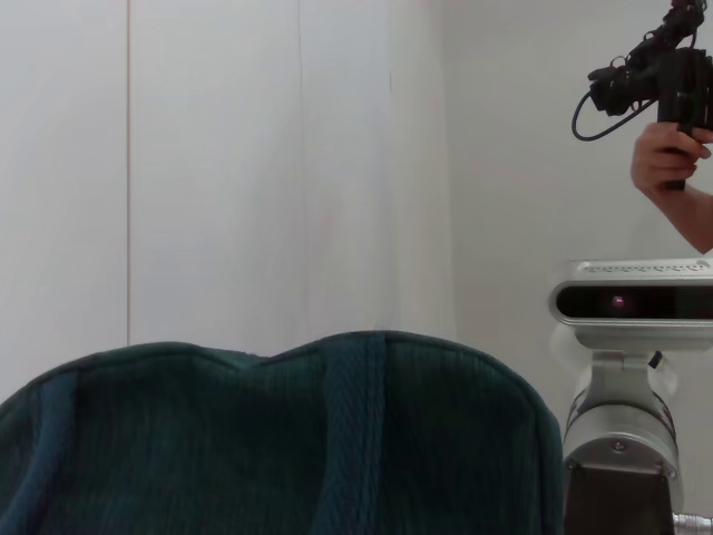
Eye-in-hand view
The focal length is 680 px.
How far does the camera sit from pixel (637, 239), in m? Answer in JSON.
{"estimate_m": 1.54}

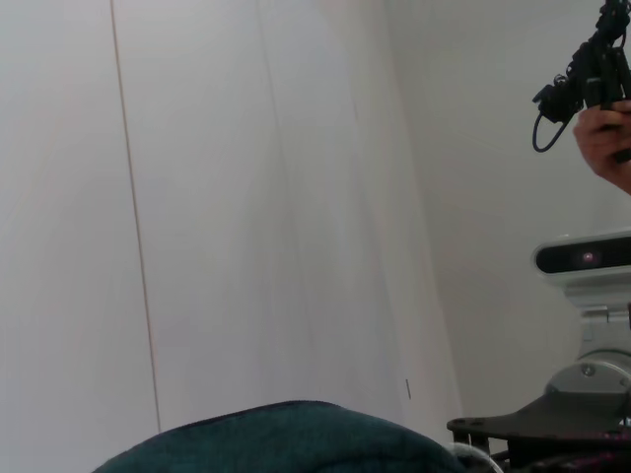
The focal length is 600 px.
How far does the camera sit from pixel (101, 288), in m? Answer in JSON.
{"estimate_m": 0.60}

